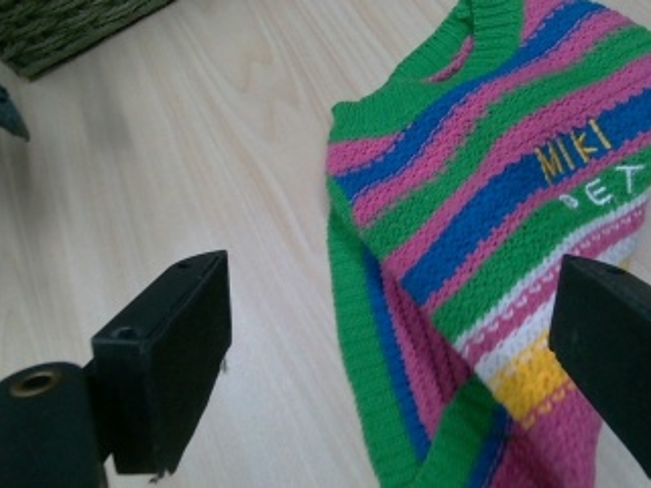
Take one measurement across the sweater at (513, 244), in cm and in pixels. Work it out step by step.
True span: about 12.2 cm
Edge pixels: (328, 244), (633, 244)
Span in pixels = 633 - 328 = 305 px
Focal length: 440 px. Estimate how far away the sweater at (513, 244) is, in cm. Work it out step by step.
Distance from the camera = focal length * true span / span in pixels = 440 * 12.2 / 305 = 17.6 cm
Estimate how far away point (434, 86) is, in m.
0.206
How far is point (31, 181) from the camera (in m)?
0.271
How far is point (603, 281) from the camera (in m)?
0.080
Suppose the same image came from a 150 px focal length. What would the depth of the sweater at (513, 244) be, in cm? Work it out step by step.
Distance from the camera = focal length * true span / span in pixels = 150 * 12.2 / 305 = 6.0 cm
